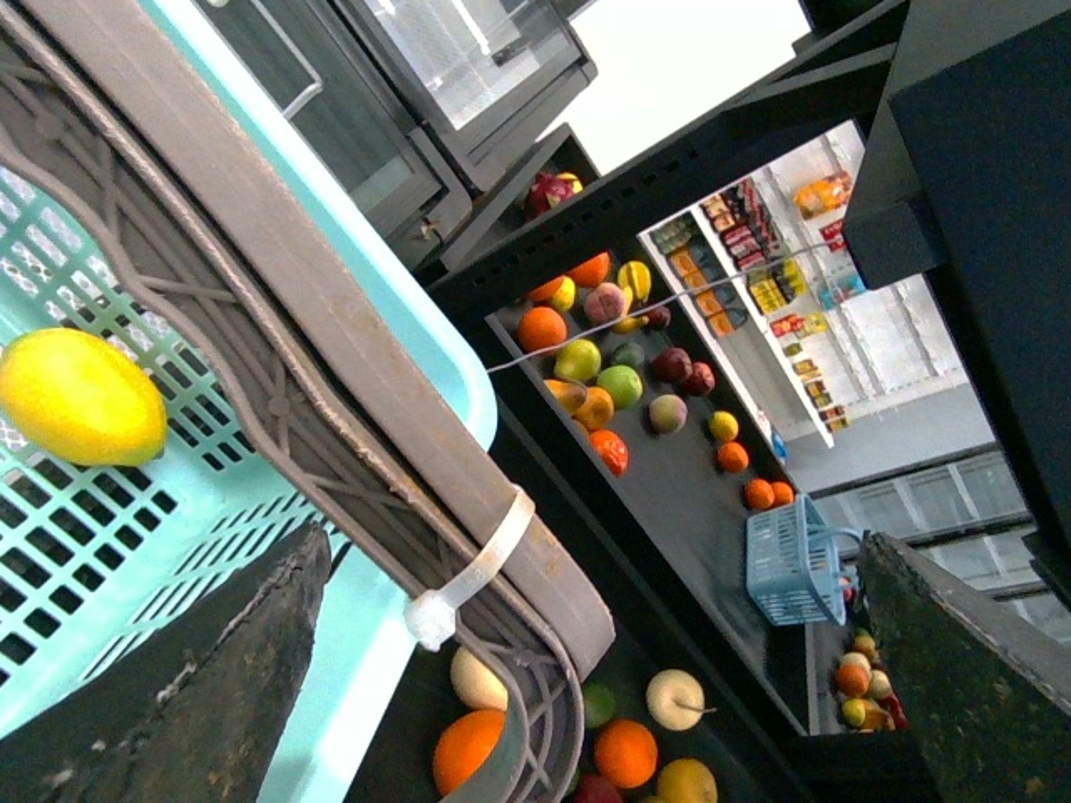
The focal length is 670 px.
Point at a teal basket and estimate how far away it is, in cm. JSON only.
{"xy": [449, 365], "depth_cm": 32.6}
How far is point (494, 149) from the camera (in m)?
0.915
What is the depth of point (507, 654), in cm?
12.9
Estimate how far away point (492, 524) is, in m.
0.120
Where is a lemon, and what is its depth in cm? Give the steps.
Location: (77, 397)
Opposite edges: (84, 332), (84, 467)
Size in pixels = 467 - 332 = 135 px
Actual size ≈ 6.7 cm
Depth = focal length * actual size / size in pixels = 670 * 6.7 / 135 = 33.3 cm
